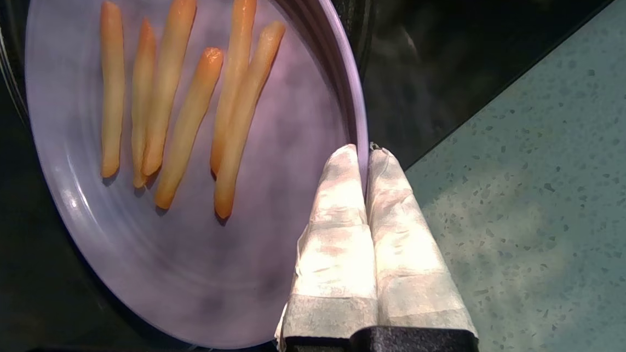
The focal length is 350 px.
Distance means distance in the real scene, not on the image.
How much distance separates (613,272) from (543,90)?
0.093 metres

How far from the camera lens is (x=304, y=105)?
0.149m

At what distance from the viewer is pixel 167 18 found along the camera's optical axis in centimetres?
16.3

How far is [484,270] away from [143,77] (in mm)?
203

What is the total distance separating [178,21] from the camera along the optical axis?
16.0 centimetres

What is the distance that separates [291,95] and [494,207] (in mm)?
116

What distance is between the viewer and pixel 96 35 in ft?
0.590

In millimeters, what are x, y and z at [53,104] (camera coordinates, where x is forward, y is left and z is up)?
(190, 137, 38)

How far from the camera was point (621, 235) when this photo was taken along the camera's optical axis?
15.5 centimetres

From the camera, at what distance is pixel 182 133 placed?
0.589 ft

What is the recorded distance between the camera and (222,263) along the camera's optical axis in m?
0.187

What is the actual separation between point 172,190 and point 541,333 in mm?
211

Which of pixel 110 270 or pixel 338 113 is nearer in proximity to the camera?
pixel 338 113

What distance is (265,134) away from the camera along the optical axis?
163mm

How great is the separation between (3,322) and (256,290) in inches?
7.84

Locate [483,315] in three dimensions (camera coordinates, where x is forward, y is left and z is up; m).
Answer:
(0.191, -0.096, -0.078)

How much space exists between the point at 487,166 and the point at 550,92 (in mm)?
43

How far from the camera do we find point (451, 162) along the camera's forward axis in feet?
0.588

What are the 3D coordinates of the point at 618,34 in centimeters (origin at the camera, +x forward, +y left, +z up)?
(14.0, -12.7, 5.9)
